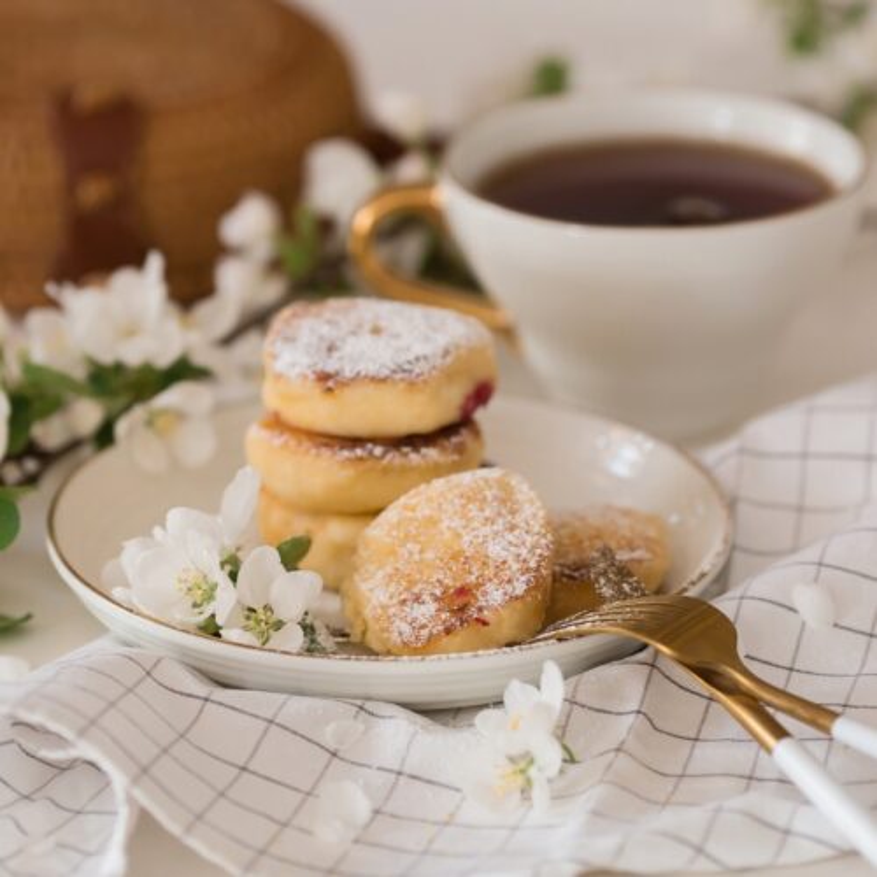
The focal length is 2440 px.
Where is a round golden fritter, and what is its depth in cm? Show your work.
Position in the image: (355, 463)
Edge pixels: (253, 467), (481, 456)
Apparent size = sqrt((481 - 253)^2 + (467 - 456)^2) = 228 px
Physical size ≈ 5.3 cm
Depth = focal length * physical size / apparent size = 2440 * 5.3 / 228 = 56.7 cm
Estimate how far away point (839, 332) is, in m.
0.755
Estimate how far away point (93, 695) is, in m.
0.508
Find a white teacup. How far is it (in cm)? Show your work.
Position in the image: (635, 283)
Edge pixels: (351, 251), (839, 262)
Apparent size = sqrt((839 - 351)^2 + (262 - 251)^2) = 488 px
Physical size ≈ 13.4 cm
Depth = focal length * physical size / apparent size = 2440 * 13.4 / 488 = 67.0 cm
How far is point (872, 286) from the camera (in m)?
0.787
